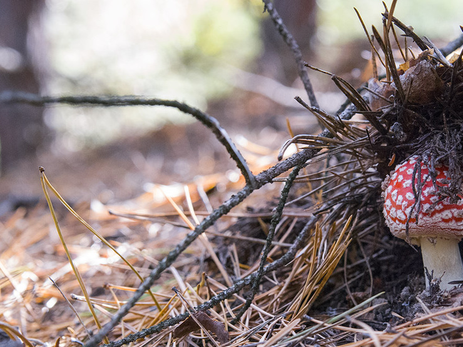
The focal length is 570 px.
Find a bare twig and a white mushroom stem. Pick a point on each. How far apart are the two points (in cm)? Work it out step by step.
Bare twig: pixel (268, 241), depth ≈ 38.5 cm
White mushroom stem: pixel (442, 261), depth ≈ 41.6 cm
Difference in the image plane ≈ 12.6 cm
Depth difference = 41.6 - 38.5 = 3.1 cm
Distance = √(difference in the image plane² + depth difference²) = √(12.6² + 3.1²) = 13.0 cm
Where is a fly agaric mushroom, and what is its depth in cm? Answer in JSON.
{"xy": [432, 216], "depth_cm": 38.2}
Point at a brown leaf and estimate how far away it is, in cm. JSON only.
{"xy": [204, 324], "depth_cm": 40.1}
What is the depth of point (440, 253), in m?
0.41
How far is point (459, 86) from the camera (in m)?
0.38
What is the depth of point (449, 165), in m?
0.38
